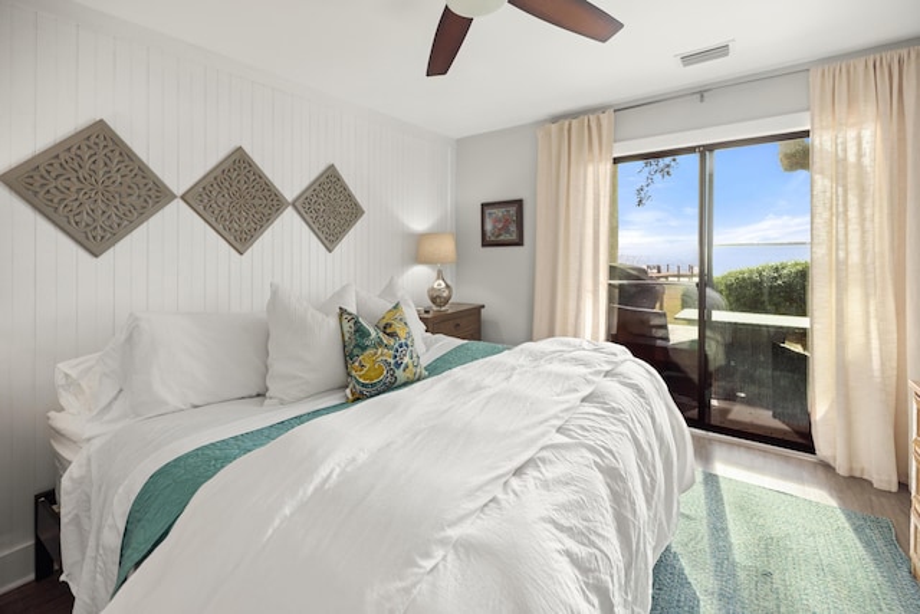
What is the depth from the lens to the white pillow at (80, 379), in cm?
174.8
